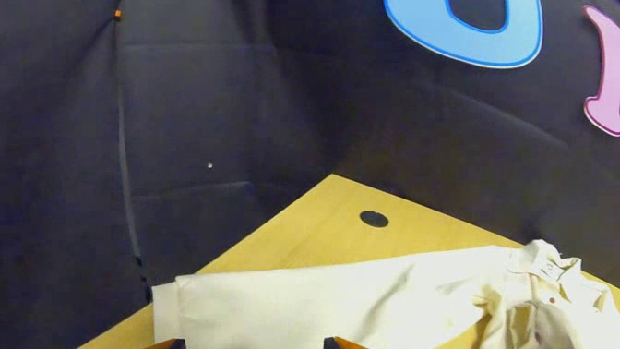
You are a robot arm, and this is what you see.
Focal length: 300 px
1. Determine whether pixel 214,289 or pixel 205,248 is closer to the camera.
Pixel 214,289.
2. Find the depth of pixel 376,138.
56.8 cm.
3. the depth at pixel 196,53?
53.8 cm.
4. So how far is pixel 167,27 from pixel 205,248?
61.6 cm.
5. Need the camera-distance difference: pixel 167,27 minus pixel 468,274.
10.3 cm.
6. What's the range from the camera to pixel 436,215?
56.2 cm.
7. Let me check the distance from pixel 436,215 to pixel 376,138.
21.3 cm.
